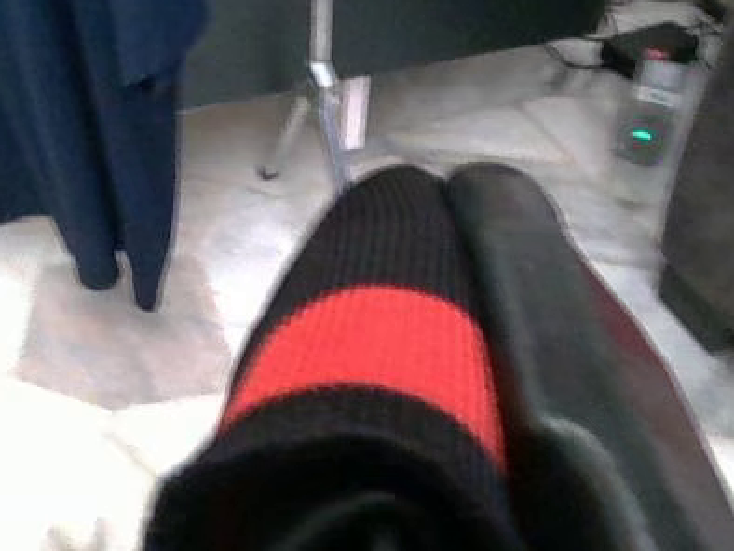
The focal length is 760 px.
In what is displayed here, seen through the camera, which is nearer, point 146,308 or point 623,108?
point 146,308

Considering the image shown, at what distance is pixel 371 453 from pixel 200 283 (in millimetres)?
1038

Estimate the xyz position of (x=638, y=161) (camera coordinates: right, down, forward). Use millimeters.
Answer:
(472, -201, 1331)

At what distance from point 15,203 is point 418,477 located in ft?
3.12

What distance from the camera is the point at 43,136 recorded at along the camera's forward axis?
706 mm

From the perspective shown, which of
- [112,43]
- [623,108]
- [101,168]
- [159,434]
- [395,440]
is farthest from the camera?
[623,108]

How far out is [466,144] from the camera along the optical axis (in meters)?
1.34

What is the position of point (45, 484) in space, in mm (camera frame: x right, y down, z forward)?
(-369, 240, 861)

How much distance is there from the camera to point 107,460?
888 mm

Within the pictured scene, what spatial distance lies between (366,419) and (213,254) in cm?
107.6

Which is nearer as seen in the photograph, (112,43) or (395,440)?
(395,440)

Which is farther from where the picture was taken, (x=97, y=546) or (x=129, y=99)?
(x=97, y=546)

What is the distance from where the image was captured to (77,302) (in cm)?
103.9

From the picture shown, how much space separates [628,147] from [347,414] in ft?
4.43

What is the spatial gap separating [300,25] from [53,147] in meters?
0.39

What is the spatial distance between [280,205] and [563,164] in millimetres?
499

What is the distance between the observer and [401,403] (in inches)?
2.89

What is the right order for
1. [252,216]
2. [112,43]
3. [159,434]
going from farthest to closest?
[252,216] > [159,434] > [112,43]

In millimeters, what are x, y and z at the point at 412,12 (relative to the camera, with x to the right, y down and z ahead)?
(63, -363, 1030)

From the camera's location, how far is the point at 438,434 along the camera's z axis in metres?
0.07

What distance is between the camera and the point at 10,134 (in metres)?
0.81

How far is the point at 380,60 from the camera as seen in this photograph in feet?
3.52

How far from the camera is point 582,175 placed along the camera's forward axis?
1301 mm
